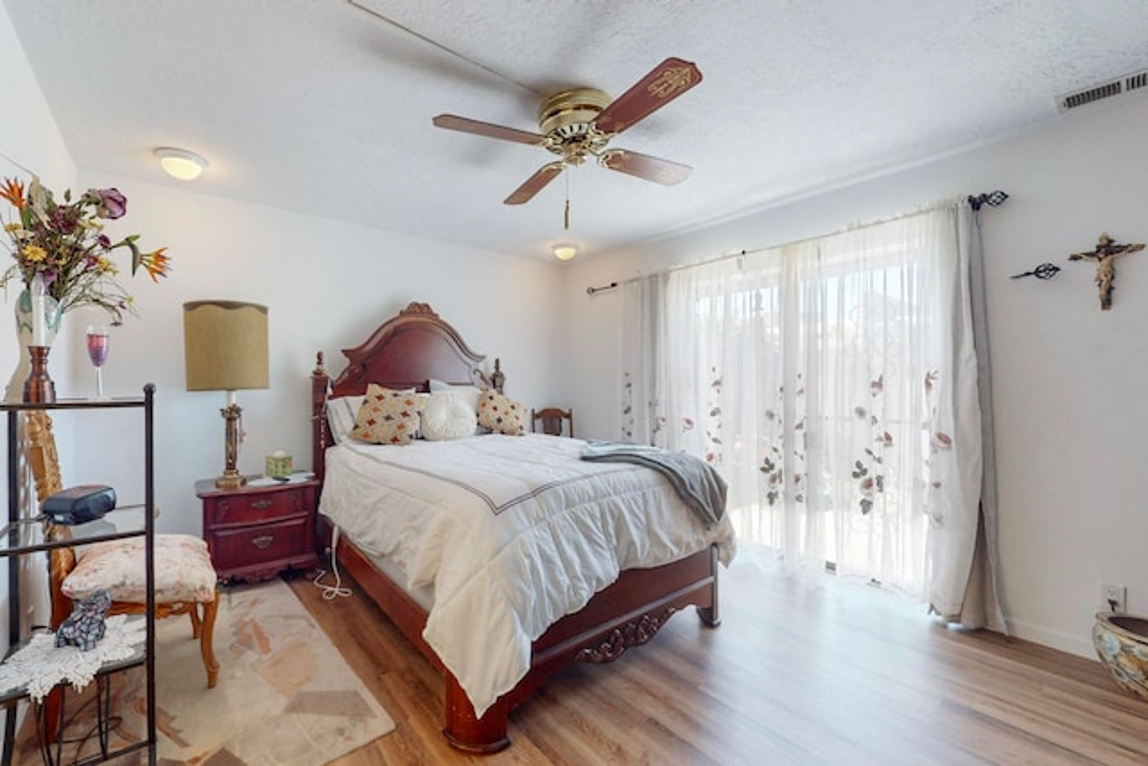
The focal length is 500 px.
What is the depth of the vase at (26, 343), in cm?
157.5
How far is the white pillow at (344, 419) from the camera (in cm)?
349.6
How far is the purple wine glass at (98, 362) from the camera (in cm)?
163.3
